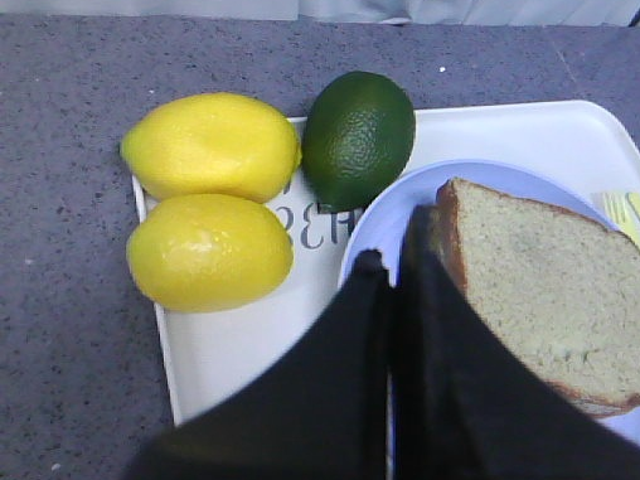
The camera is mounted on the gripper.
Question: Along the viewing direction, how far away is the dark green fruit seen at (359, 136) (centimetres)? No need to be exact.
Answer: 34 cm.

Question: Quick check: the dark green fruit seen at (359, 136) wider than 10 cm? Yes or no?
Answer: No.

